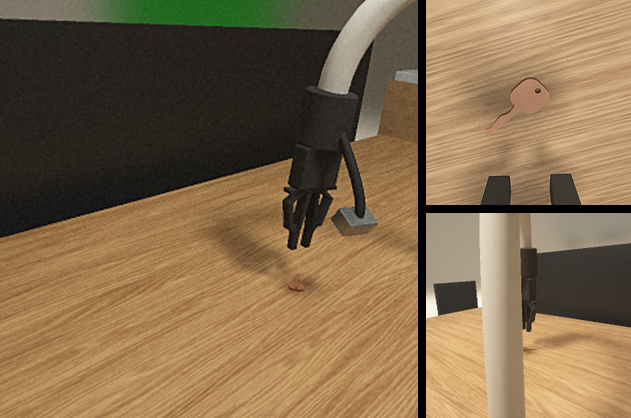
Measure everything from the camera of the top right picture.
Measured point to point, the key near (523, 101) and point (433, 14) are 7.2 cm apart.
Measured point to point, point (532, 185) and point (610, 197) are 8.4 cm apart.
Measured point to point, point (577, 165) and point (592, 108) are 6.0 cm apart.
